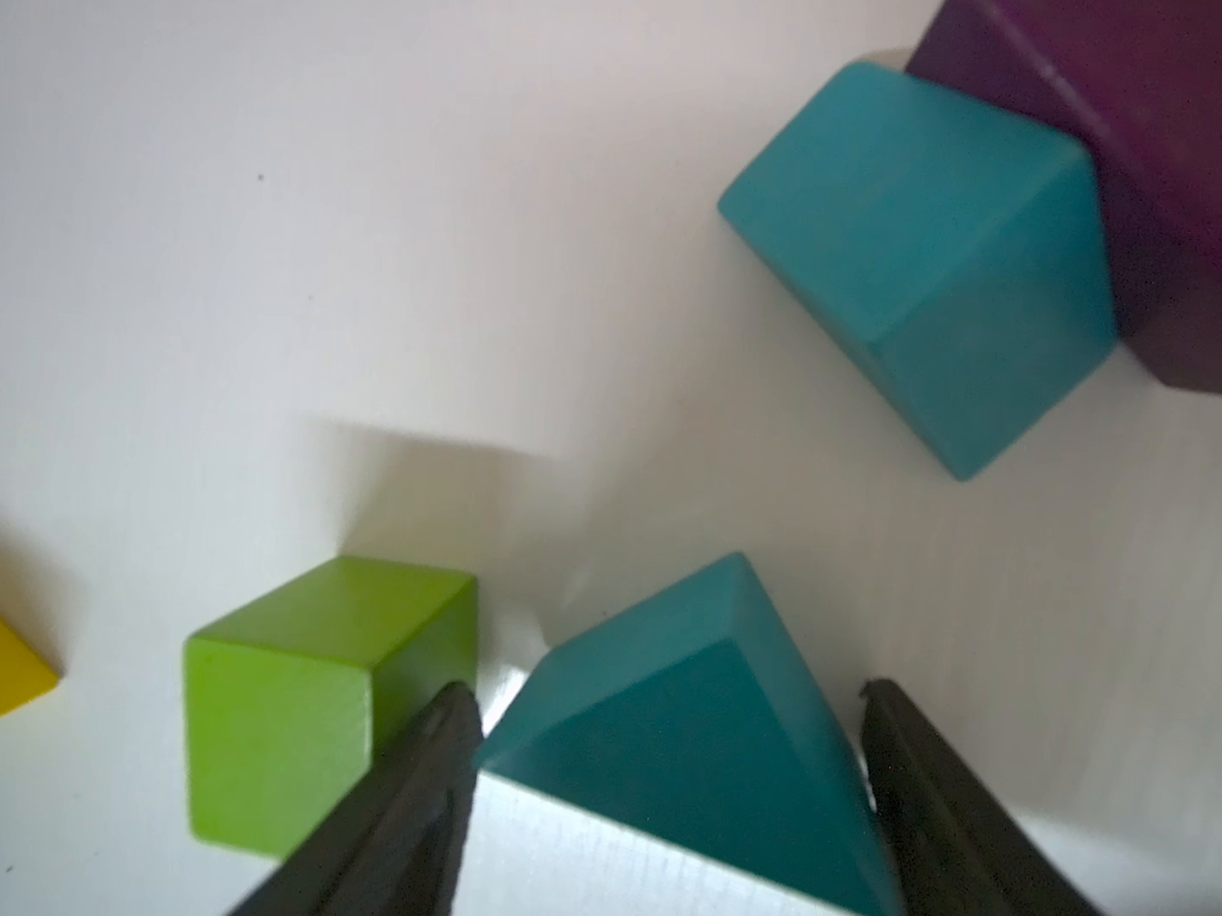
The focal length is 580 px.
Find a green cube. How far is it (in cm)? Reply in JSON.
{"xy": [323, 689], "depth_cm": 7.9}
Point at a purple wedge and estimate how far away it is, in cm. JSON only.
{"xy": [1217, 152], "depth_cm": 5.8}
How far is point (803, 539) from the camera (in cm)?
9.7
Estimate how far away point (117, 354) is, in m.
0.108
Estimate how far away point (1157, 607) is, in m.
0.091
